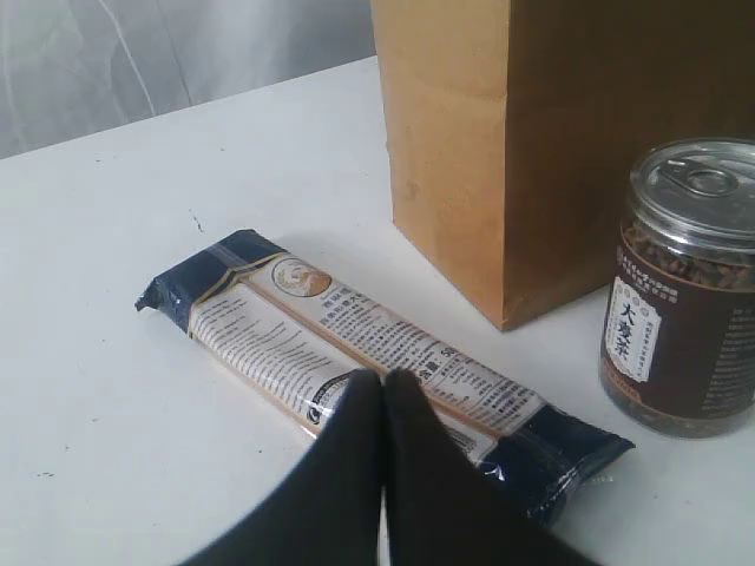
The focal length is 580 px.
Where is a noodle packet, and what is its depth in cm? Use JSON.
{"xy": [366, 348], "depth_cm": 30.9}
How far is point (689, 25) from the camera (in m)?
0.266
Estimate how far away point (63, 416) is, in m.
0.328
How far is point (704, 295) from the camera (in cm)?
22.1
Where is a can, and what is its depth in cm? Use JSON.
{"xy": [690, 288], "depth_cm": 22.3}
